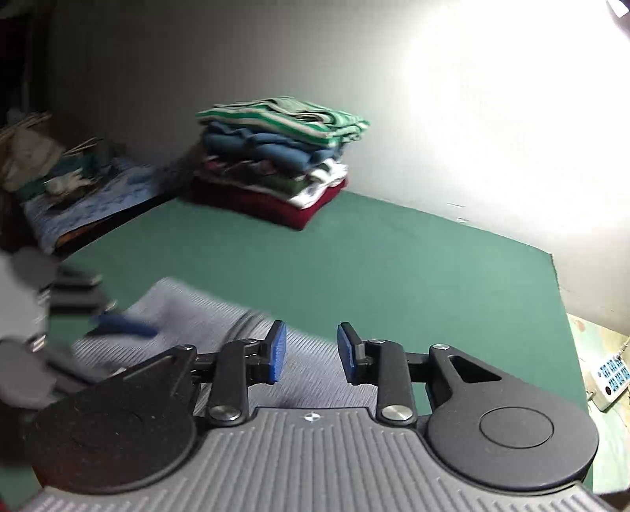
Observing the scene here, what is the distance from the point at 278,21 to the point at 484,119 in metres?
0.503

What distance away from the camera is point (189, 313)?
236 mm

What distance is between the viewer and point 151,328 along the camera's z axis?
0.218 meters

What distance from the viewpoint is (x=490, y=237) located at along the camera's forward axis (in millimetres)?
544

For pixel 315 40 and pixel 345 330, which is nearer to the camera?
pixel 345 330

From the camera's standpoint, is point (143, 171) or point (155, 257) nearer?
point (155, 257)

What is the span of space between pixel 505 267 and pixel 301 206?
382mm

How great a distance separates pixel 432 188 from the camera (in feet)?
1.930

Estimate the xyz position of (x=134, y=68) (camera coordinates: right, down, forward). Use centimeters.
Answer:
(-62.7, -65.2, 72.0)

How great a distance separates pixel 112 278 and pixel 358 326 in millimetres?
341

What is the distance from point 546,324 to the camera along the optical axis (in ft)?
1.095

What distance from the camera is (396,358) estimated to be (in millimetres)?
83

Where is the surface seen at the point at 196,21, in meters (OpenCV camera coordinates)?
(-0.331, -0.655, 0.572)

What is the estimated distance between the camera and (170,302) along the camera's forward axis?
245 millimetres

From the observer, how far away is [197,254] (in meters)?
0.412

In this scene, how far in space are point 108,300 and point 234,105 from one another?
1.382 feet

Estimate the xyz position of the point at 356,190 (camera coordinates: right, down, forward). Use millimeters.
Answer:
(96, -152, 661)

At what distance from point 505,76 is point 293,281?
21.84 inches

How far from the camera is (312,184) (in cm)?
50.9

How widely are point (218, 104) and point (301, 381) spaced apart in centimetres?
74.3

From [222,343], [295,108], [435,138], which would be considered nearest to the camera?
[222,343]

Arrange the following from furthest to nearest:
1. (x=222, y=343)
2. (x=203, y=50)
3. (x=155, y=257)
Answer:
(x=203, y=50) → (x=155, y=257) → (x=222, y=343)

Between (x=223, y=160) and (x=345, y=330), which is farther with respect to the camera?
(x=223, y=160)
